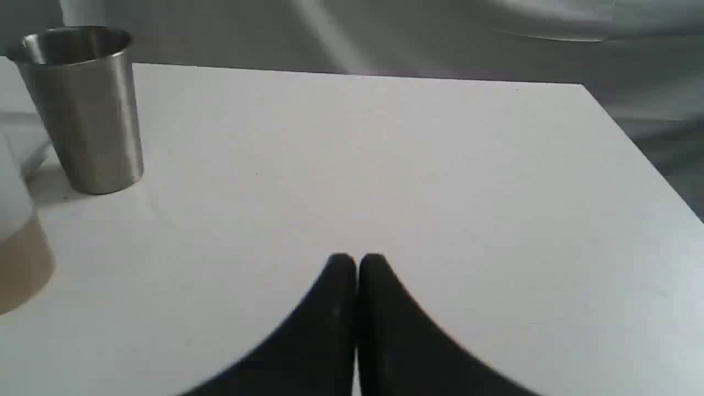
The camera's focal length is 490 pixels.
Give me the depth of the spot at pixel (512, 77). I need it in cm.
Somewhere near 125.9 cm.
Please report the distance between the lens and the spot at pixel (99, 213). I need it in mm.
The depth is 399 mm.
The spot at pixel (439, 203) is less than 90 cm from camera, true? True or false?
True.
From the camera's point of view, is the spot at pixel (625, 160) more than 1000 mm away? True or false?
False.
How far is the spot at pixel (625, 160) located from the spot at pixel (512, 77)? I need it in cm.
That's roughly 76.8 cm.
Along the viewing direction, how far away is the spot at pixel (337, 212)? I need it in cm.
About 42.5 cm from the camera.
